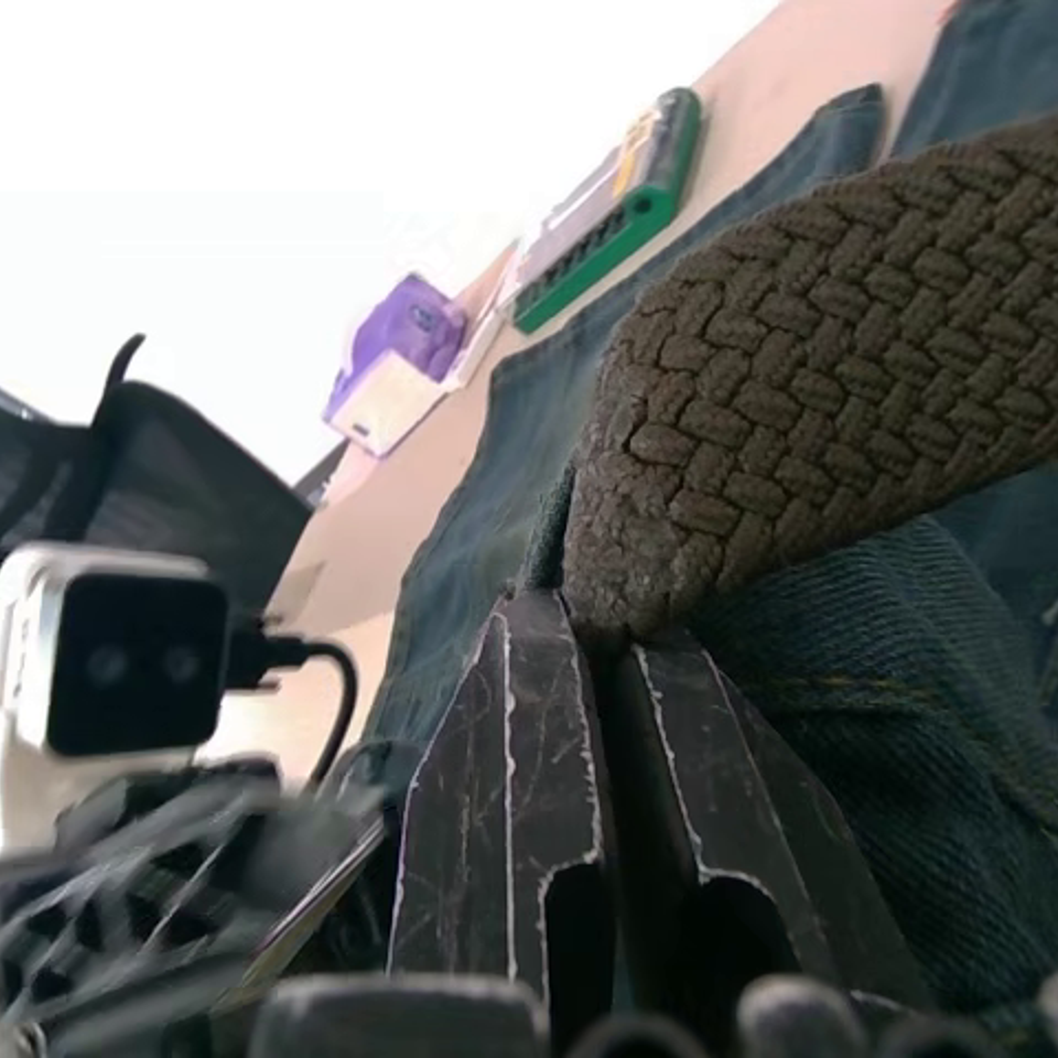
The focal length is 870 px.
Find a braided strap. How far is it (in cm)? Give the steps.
Location: (981, 309)
Edge pixels: (839, 184), (957, 495)
Size in the image = sqrt((957 - 839)^2 + (495 - 184)^2) = 333 px
True size ≈ 3.2 cm
Distance = focal length * true size / size in the image = 870 * 3.2 / 333 = 8.4 cm
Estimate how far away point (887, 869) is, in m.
0.092
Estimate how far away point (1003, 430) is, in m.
0.081
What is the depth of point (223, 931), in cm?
11.9
